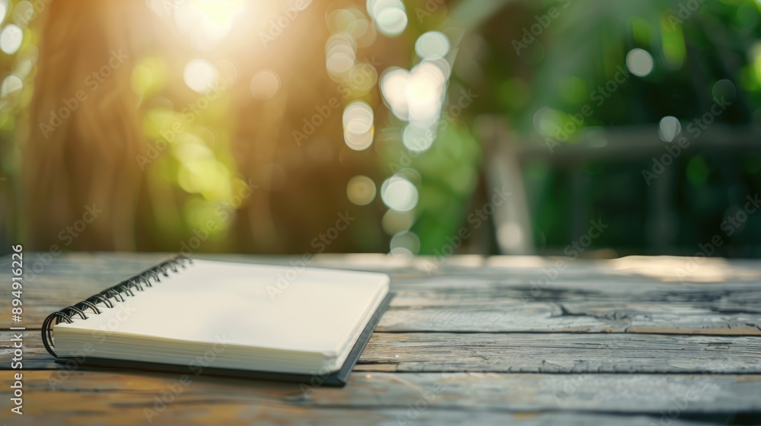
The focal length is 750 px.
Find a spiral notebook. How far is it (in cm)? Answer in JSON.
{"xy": [224, 322], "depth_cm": 36.2}
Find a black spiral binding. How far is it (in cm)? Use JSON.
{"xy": [109, 296], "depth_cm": 37.6}
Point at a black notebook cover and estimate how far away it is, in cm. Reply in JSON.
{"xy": [259, 375], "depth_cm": 33.4}
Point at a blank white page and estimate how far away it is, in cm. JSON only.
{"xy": [247, 306], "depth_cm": 39.4}
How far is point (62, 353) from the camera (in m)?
0.352
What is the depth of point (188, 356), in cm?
34.0
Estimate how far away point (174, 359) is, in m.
0.342
